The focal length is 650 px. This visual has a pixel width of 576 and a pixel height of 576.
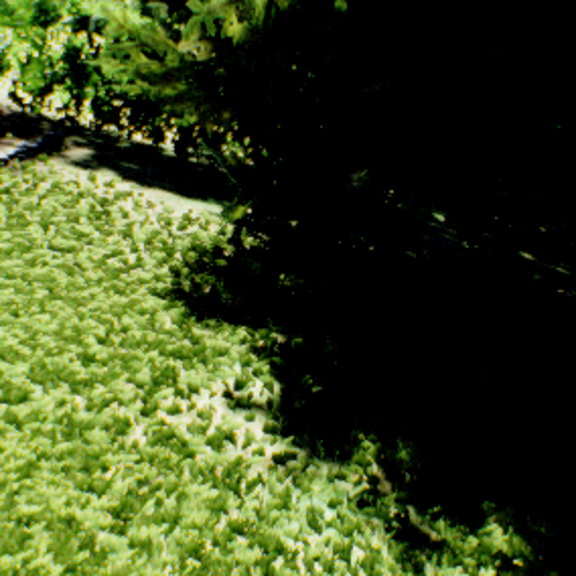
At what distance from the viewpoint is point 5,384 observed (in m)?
3.95

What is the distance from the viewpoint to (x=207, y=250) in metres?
6.35

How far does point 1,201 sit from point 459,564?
538 cm

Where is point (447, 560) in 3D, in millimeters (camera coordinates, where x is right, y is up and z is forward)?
(805, -1352, 3300)

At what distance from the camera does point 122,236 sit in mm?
6313

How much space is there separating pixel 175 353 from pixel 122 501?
4.74 ft

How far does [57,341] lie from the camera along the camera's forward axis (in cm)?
449

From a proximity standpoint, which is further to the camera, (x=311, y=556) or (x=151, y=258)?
(x=151, y=258)

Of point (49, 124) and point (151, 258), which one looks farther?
point (49, 124)

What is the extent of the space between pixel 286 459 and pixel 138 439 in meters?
0.86

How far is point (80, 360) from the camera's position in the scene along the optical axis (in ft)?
14.2

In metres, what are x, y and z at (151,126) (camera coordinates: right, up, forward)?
(-1.83, 2.20, 8.77)

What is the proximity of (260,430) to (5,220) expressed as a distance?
358 cm

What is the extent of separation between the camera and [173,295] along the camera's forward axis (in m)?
5.30

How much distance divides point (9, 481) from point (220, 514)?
103cm

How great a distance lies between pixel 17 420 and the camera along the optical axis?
3.72 m

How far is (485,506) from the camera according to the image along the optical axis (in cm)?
377

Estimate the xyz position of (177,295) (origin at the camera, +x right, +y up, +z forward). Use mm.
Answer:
(-910, -43, 5512)

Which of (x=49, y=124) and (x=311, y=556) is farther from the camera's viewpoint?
(x=49, y=124)

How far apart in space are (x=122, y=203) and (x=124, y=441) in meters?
3.99

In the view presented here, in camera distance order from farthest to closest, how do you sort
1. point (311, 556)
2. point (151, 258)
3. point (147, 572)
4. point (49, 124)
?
point (49, 124), point (151, 258), point (311, 556), point (147, 572)

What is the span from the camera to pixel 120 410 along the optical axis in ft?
13.2

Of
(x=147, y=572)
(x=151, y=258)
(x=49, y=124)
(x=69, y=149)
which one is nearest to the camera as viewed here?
(x=147, y=572)
